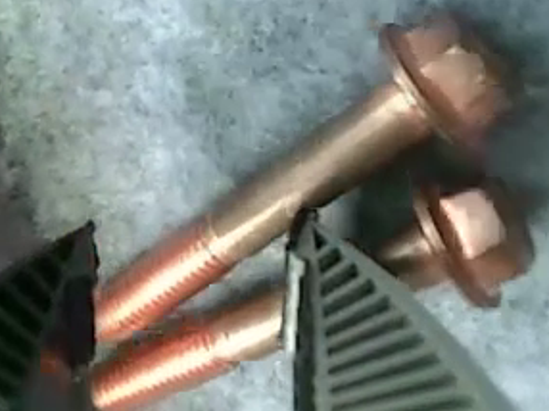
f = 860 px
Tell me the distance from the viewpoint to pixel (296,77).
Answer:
5.0 inches
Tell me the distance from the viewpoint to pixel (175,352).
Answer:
5.6 inches
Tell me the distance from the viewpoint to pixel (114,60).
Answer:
5.1 inches
